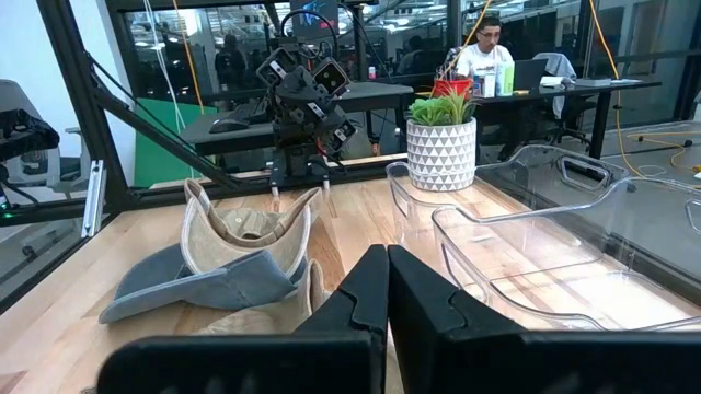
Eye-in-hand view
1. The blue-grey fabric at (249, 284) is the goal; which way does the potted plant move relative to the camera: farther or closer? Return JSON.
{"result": "closer"}
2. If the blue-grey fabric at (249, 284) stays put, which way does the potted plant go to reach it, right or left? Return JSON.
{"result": "left"}
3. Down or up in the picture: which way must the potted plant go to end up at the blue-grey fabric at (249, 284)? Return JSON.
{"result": "down"}
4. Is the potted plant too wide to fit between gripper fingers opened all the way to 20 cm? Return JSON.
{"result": false}
